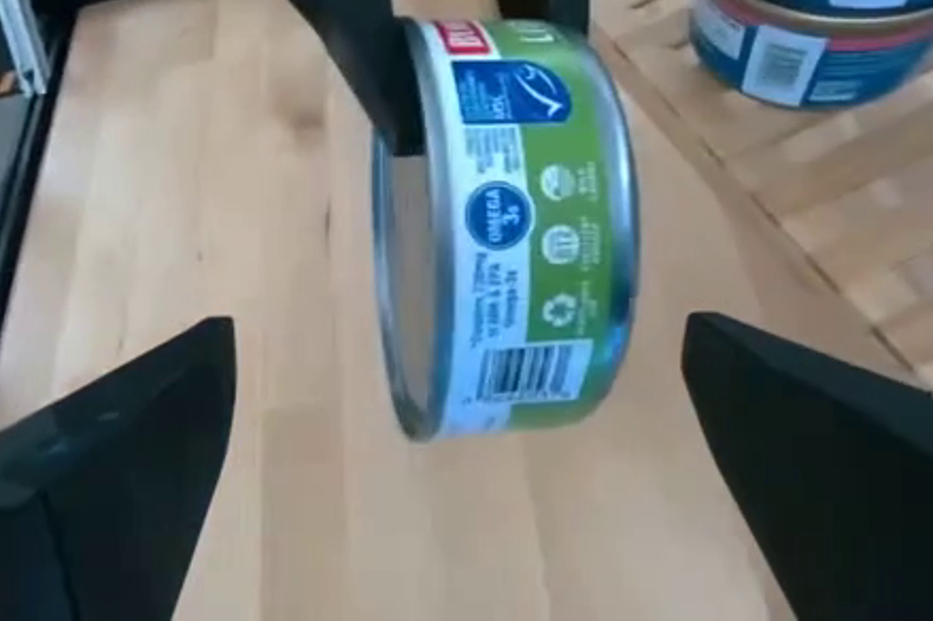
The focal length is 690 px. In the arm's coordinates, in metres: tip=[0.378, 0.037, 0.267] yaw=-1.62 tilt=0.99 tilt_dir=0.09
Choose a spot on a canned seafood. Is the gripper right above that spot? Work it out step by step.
Canned seafood: pixel (502, 209)
Going straight down, the gripper lands at: (464, 374)
Offset right in the image: about 0.009 m
Offset up in the image: about 0.019 m
Image right, in the arm's axes = (cos(yaw), sin(yaw)) = (cos(-1.62), sin(-1.62)) = (-0.049, -0.999)
Image up, in the arm's axes = (-sin(yaw), cos(yaw)) = (0.999, -0.049)
Move = offset right * image right + offset up * image up = 0.009 * (-0.049, -0.999) + 0.019 * (0.999, -0.049) = (0.019, -0.010) m
Target = tip + move = (0.378, 0.037) + (0.019, -0.010) = (0.397, 0.027) m
Distance to move = sqrt(0.019^2 + (-0.010)^2) = 0.021 m
Lined up (within 0.02 m)? 0.021 >= 0.02, so no
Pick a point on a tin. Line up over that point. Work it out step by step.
Tin: pixel (804, 60)
Going straight down, the gripper lands at: (464, 374)
Offset right in the image: about 0.107 m
Offset up in the image: about 0.123 m
Image right, in the arm's axes = (cos(yaw), sin(yaw)) = (cos(-1.62), sin(-1.62)) = (-0.049, -0.999)
Image up, in the arm's axes = (-sin(yaw), cos(yaw)) = (0.999, -0.049)
Move = offset right * image right + offset up * image up = 0.107 * (-0.049, -0.999) + 0.123 * (0.999, -0.049) = (0.118, -0.113) m
Target = tip + move = (0.378, 0.037) + (0.118, -0.113) = (0.496, -0.076) m
Distance to move = sqrt(0.118^2 + (-0.113)^2) = 0.163 m
Lined up before moving (within 0.02 m)? 0.163 >= 0.02, so no
